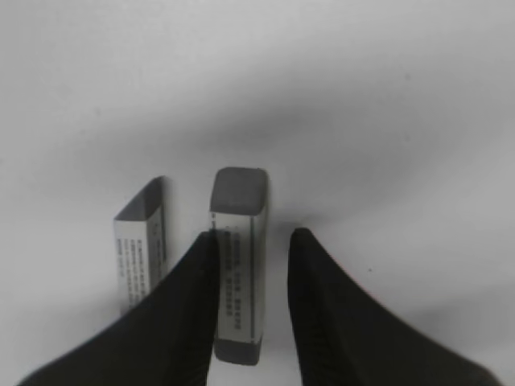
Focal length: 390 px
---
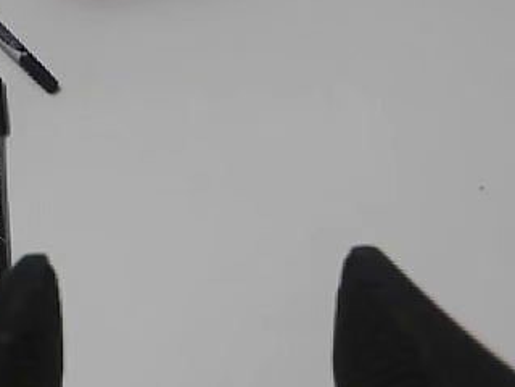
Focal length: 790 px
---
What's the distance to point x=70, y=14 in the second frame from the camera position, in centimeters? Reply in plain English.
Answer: Measured from the camera, point x=70, y=14 in the second frame is 47.5 centimeters away.
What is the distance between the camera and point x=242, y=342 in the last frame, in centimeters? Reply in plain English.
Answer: By my estimate, point x=242, y=342 in the last frame is 36.6 centimeters from the camera.
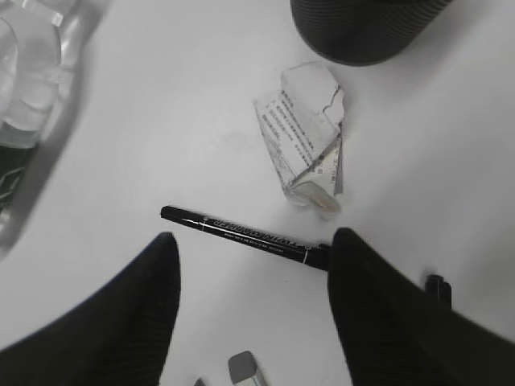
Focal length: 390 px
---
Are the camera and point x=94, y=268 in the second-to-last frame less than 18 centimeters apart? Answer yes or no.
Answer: No
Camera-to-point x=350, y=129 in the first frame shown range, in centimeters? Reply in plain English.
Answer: The camera sees point x=350, y=129 in the first frame shown at a depth of 11.6 centimeters.
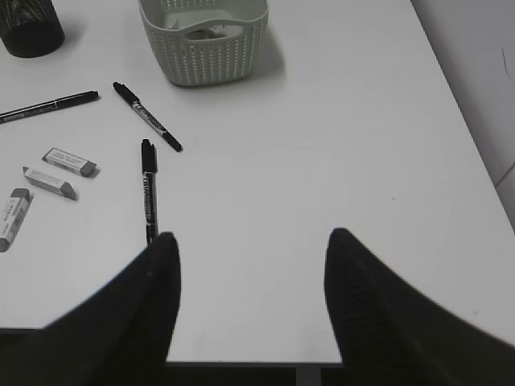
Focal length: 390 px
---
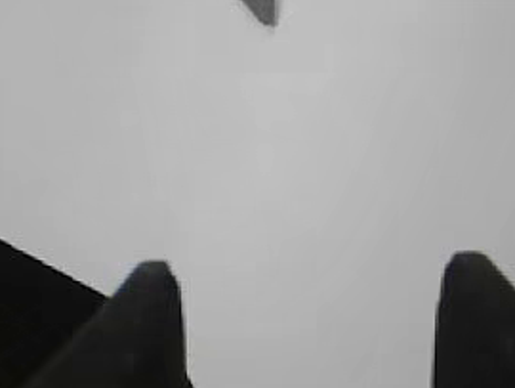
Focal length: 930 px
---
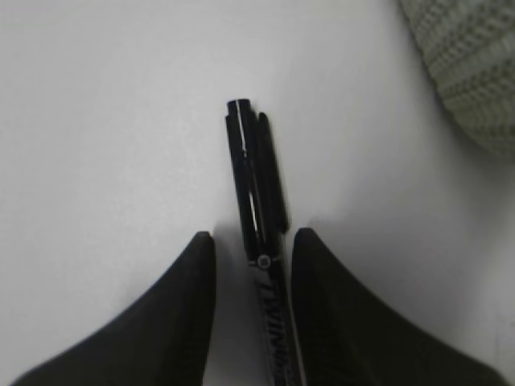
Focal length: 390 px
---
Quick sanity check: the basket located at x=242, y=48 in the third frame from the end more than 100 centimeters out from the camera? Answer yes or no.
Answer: No
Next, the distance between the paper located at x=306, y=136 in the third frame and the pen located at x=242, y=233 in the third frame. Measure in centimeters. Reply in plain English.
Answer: The direct distance between the paper located at x=306, y=136 in the third frame and the pen located at x=242, y=233 in the third frame works out to 7.0 centimeters.
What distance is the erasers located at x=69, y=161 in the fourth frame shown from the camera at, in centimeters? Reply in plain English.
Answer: Along the camera's viewing axis, the erasers located at x=69, y=161 in the fourth frame shown is 42.2 centimeters out.
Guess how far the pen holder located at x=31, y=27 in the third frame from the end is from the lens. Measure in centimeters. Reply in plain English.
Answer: The range from the camera to the pen holder located at x=31, y=27 in the third frame from the end is 51.8 centimeters.
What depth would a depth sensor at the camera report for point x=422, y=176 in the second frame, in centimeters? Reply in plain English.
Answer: The camera is separated from point x=422, y=176 in the second frame by 42.6 centimeters.
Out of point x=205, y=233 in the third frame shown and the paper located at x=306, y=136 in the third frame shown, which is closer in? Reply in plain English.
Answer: Measured from the camera, the closer of point x=205, y=233 in the third frame shown and the paper located at x=306, y=136 in the third frame shown is the paper located at x=306, y=136 in the third frame shown.
